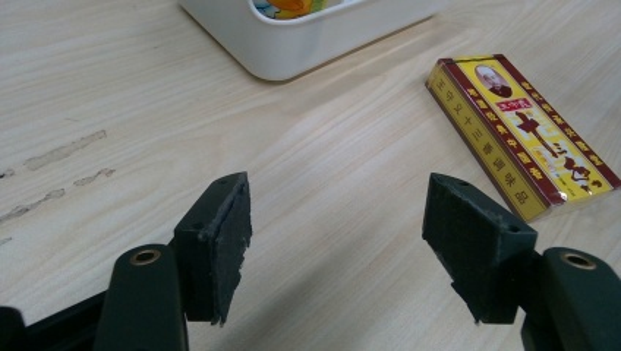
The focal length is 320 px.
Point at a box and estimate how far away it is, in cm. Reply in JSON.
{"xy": [548, 171], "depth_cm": 17.5}
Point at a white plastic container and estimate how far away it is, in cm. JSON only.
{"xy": [279, 47], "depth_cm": 18.3}
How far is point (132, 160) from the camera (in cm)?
16.9
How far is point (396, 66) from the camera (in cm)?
24.8
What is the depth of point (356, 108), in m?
0.21
